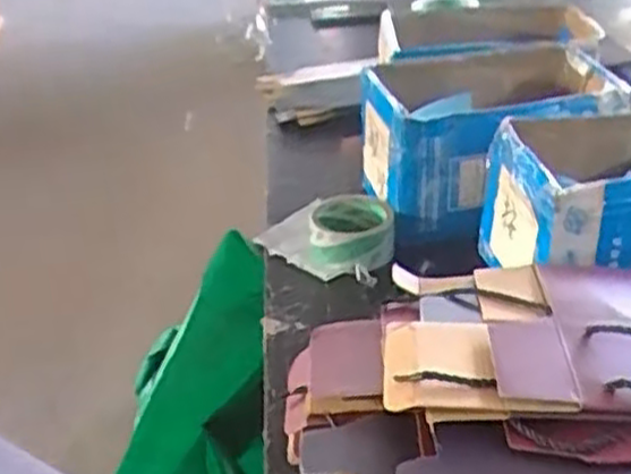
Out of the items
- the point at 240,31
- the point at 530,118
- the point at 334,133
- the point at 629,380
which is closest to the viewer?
the point at 629,380

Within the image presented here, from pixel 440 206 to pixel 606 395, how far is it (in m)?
0.377

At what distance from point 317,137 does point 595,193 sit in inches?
16.78

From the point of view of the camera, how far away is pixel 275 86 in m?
1.185

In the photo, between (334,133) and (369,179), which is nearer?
(369,179)

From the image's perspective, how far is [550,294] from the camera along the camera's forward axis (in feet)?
1.990

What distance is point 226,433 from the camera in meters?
1.013

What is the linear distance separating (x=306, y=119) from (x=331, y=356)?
48.0cm

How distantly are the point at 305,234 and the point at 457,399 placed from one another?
0.392 meters

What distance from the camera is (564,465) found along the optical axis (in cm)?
49.1

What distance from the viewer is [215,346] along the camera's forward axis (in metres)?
0.949

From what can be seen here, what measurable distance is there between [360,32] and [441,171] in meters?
0.616

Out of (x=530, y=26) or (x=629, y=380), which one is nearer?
(x=629, y=380)

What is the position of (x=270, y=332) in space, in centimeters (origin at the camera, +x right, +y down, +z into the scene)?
(-4.2, 9.0, 79.7)

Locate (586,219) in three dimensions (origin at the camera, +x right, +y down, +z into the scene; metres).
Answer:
(0.228, -0.015, 0.711)

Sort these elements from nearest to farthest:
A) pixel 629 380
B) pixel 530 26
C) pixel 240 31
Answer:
pixel 629 380
pixel 530 26
pixel 240 31

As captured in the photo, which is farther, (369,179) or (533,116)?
(369,179)

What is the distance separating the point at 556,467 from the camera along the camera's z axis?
491mm

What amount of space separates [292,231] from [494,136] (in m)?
0.225

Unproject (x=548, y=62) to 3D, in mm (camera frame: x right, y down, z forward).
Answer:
(263, -196, 956)

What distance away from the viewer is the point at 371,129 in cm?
88.5

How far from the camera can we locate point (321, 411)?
0.583 meters

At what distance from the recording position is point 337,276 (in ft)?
2.799
